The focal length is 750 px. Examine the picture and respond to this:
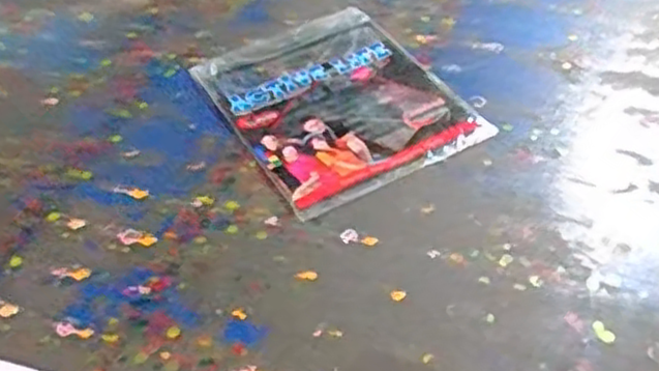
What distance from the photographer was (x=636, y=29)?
2.746 feet

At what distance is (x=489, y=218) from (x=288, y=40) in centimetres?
33.6

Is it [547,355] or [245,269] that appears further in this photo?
[245,269]

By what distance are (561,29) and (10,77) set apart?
0.619 meters

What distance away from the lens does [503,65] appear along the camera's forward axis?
2.636ft

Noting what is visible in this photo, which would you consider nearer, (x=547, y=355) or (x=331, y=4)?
(x=547, y=355)

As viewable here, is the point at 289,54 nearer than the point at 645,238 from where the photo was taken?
No

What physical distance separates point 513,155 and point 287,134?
22.5cm

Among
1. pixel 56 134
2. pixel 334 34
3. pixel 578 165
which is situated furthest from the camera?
pixel 334 34

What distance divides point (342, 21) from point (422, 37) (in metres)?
0.095

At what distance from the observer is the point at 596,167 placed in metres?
0.691

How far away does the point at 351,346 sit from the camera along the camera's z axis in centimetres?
58.4

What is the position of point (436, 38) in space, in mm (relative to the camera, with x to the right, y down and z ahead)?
(121, -167, 850)

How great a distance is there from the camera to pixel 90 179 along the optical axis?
726mm

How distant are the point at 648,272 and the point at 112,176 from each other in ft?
1.610

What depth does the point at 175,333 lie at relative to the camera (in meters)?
0.600

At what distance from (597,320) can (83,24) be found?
68.2 centimetres

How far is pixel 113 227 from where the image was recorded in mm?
682

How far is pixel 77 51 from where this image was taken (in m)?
0.876

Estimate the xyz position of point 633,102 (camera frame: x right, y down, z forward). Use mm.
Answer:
(308, -84, 749)

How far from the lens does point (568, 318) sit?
58.1 cm

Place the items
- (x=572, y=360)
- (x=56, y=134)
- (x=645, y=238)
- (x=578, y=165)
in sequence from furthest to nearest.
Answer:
(x=56, y=134) → (x=578, y=165) → (x=645, y=238) → (x=572, y=360)

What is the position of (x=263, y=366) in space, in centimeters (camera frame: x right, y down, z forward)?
(-5.0, 13.8, 57.4)
